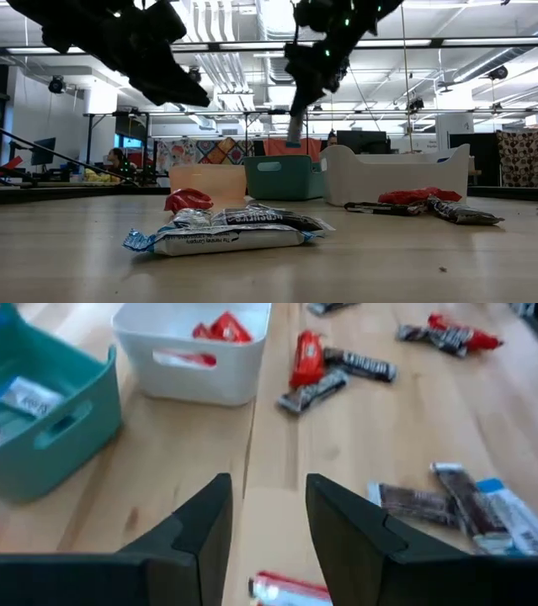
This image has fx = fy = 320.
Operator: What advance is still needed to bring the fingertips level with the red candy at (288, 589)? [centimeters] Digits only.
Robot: 6.7
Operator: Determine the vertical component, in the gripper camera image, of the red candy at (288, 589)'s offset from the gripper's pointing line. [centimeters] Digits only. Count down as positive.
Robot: 11.6
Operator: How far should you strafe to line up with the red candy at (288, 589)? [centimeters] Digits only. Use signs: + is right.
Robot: 2.1
